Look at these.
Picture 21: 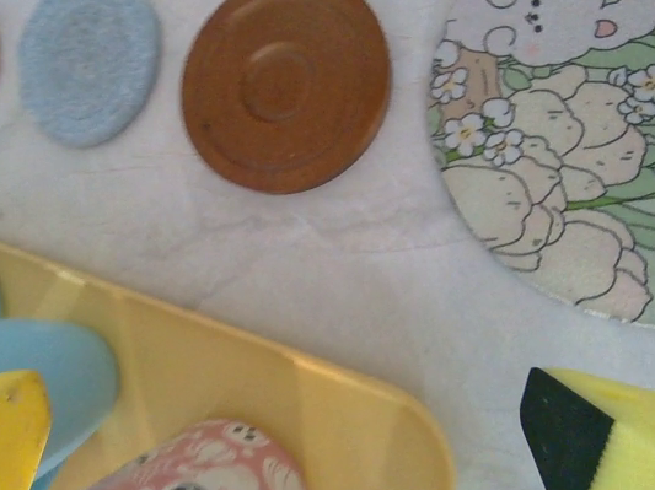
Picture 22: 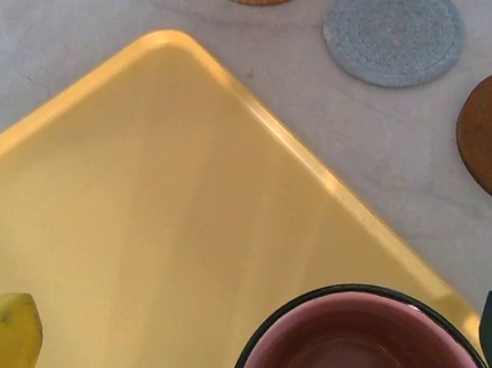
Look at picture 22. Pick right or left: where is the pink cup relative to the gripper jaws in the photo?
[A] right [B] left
A
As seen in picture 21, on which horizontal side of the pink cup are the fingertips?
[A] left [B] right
B
